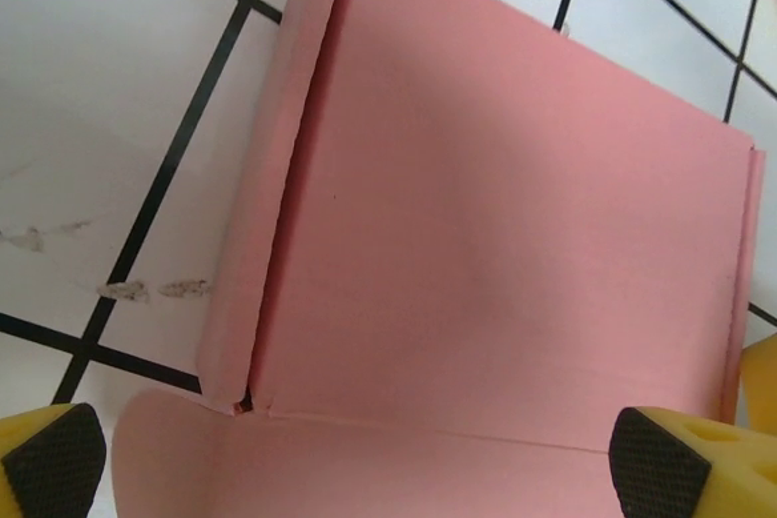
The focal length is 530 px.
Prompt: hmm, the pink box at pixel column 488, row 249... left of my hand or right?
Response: Right, judging by the image.

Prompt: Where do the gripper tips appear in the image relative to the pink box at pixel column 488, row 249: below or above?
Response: The gripper tips appear below the pink box at pixel column 488, row 249 in the image.

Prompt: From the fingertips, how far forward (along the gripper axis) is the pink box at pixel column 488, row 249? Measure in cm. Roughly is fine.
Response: Something like 5 cm.

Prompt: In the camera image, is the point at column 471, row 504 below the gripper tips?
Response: Yes.

